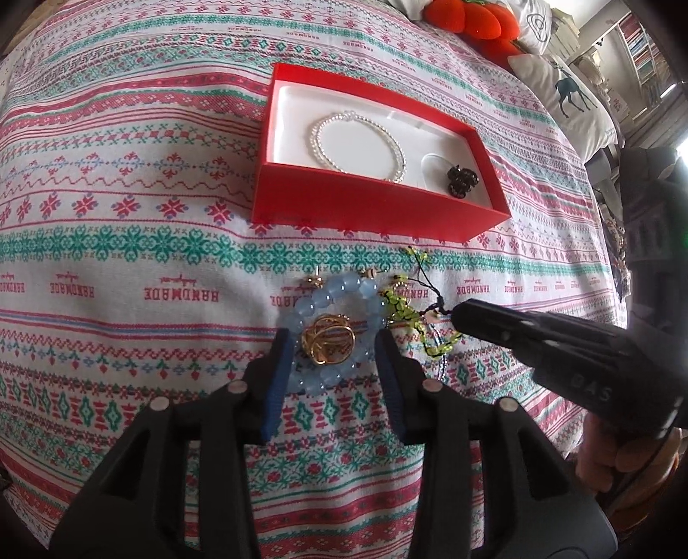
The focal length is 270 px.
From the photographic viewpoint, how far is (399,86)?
241mm

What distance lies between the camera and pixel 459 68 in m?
0.32

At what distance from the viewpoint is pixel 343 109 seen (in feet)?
0.53

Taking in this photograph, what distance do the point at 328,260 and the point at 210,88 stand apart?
0.552 feet

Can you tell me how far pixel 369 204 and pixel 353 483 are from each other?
16.7 centimetres

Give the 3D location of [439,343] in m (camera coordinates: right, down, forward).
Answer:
(0.078, 0.053, 0.177)

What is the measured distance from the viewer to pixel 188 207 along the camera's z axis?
13.0 centimetres

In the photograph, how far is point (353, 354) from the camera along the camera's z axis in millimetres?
152

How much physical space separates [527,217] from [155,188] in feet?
1.31

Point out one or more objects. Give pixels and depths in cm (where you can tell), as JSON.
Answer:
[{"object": "black hair clip", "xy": [462, 178], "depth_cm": 17.1}, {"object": "red box", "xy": [379, 210], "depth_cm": 15.5}, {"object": "gold wire ornament", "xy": [328, 339]}, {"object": "silver bead bracelet", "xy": [357, 144]}, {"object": "patterned cloth", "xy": [129, 215], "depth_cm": 11.1}]

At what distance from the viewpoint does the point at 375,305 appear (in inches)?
6.52

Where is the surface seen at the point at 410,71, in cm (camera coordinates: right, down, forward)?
(10.7, -27.6, 27.8)

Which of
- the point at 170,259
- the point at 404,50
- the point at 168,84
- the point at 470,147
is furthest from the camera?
the point at 404,50

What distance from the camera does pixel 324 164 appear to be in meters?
0.14

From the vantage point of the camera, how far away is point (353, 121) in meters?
0.16

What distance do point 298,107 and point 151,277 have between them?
0.13 metres

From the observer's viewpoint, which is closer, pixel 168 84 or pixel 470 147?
pixel 168 84

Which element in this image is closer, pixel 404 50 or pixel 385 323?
pixel 385 323
